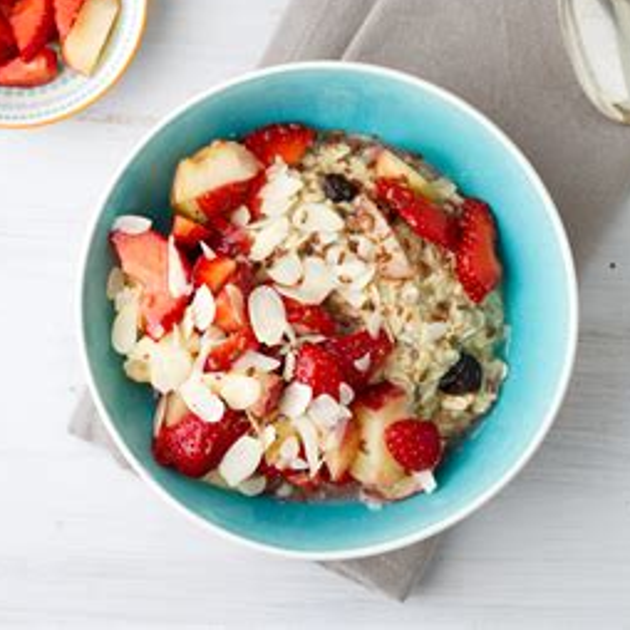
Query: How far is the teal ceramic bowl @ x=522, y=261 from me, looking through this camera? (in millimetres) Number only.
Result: 611
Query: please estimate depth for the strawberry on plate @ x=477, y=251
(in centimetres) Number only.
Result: 60.2
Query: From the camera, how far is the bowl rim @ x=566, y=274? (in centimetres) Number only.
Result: 58.5
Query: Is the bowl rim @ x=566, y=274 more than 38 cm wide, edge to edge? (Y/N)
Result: N.
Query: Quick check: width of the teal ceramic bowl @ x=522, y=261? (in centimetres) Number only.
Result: 15.6
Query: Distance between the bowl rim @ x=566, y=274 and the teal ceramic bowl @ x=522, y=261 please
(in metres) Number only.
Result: 0.028
